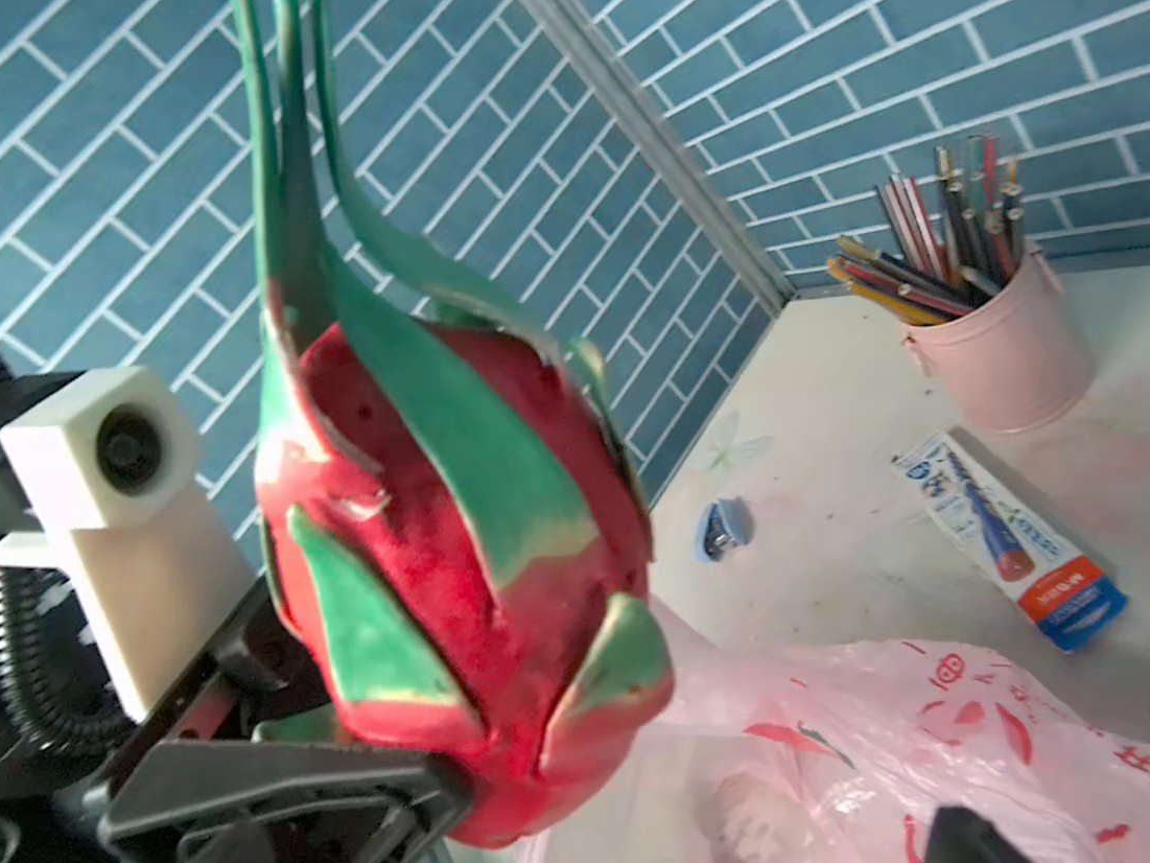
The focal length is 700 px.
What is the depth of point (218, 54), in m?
0.640
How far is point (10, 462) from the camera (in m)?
0.164
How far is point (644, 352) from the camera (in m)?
0.877
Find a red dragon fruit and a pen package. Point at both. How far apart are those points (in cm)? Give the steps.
Red dragon fruit: pixel (451, 502), depth ≈ 13.0 cm
Pen package: pixel (1043, 570), depth ≈ 44.0 cm
Gap across the image ≈ 31.4 cm
Depth gap = 44.0 − 13.0 = 31.0 cm
Distance = √(gap across the image² + depth gap²) = √(31.4² + 31.0²) = 44.1 cm
